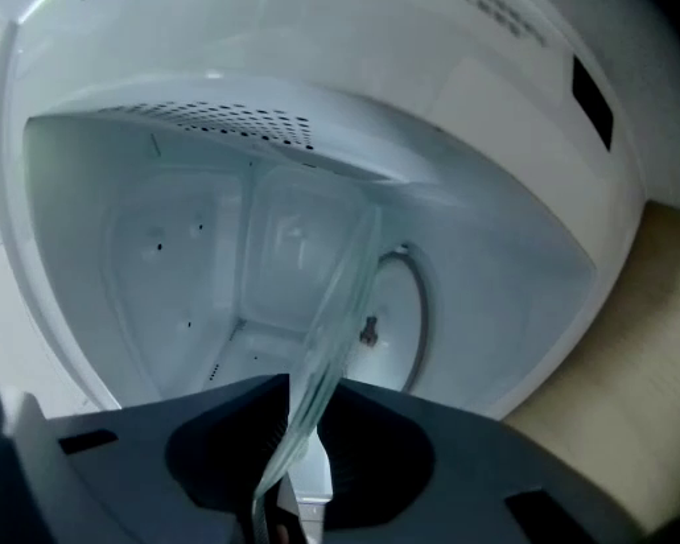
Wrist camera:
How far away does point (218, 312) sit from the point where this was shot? 0.266 m
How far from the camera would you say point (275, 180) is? 0.249 m
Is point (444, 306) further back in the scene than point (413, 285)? no
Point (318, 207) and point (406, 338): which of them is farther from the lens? point (318, 207)
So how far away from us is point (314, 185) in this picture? 0.258 m
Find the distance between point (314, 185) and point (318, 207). 0.031 m
